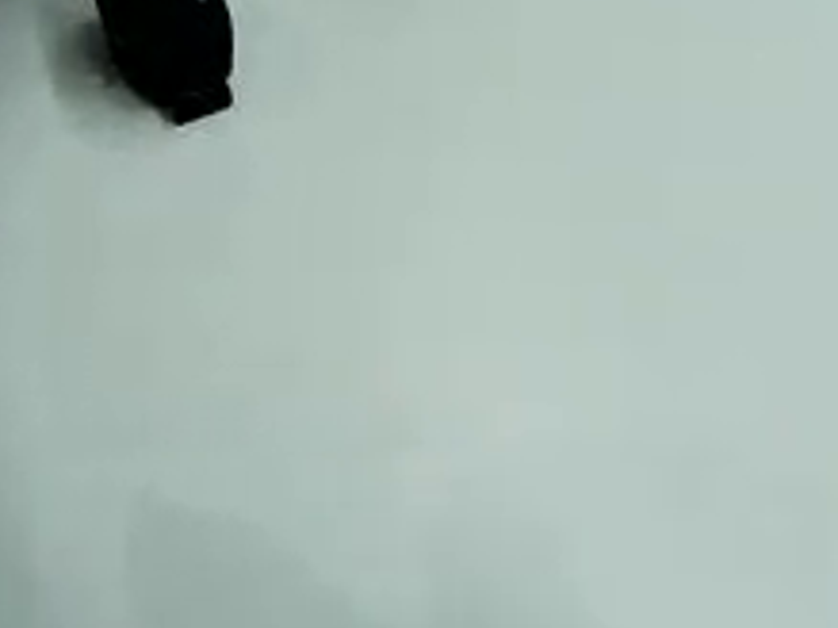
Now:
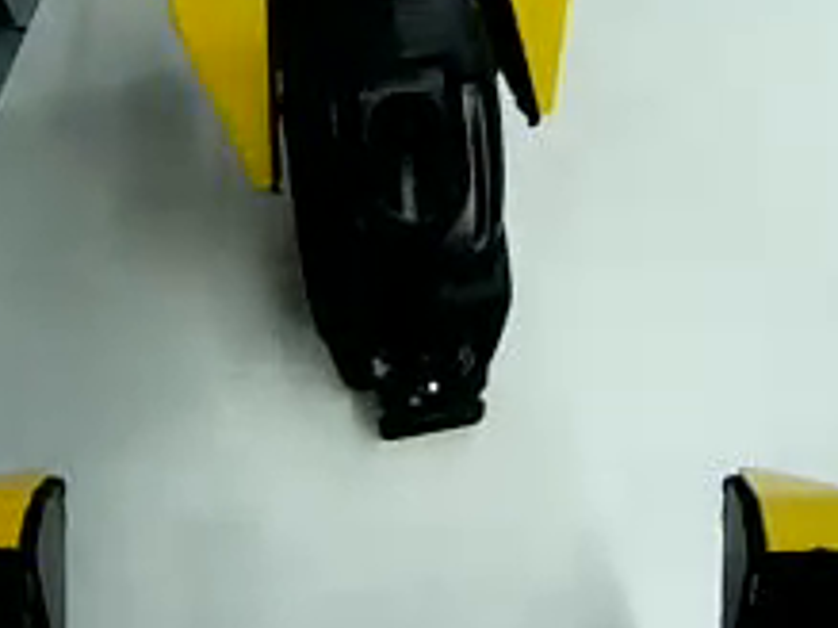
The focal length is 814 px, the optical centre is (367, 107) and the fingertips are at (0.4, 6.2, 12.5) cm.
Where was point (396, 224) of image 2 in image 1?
out of view
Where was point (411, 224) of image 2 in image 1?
out of view
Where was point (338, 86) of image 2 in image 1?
out of view
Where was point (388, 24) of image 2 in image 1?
out of view
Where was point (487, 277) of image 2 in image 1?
[214, 19]
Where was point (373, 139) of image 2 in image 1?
out of view
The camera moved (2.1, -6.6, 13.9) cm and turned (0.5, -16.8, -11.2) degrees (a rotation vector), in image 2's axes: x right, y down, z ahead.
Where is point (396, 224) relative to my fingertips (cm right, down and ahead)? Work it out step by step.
Same point in image 1: out of view, so can't triangulate
Estimated depth: about 15.4 cm
Right of the camera = (x - centre x) * depth / focal length = (396 - 367) * 15.4 / 814 = 0.5 cm
Down from the camera = (y - centre y) * depth / focal length = (224 - 107) * 15.4 / 814 = 2.2 cm
Offset = (right, down, depth) - fingertips = (0.5, 2.2, 15.4) - (0.4, 6.2, 12.5) = (0.1, -4.0, 2.9) cm
Would closing now pinch that exact spot? no
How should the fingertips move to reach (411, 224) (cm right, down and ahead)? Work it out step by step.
Same point in image 1: out of view, so can't triangulate
Estimated depth: about 15.4 cm
Right of the camera = (x - centre x) * depth / focal length = (411 - 367) * 15.4 / 814 = 0.8 cm
Down from the camera = (y - centre y) * depth / focal length = (224 - 107) * 15.4 / 814 = 2.2 cm
Offset = (right, down, depth) - fingertips = (0.8, 2.2, 15.4) - (0.4, 6.2, 12.5) = (0.4, -4.0, 2.9) cm
Would closing now pinch that exact spot? no
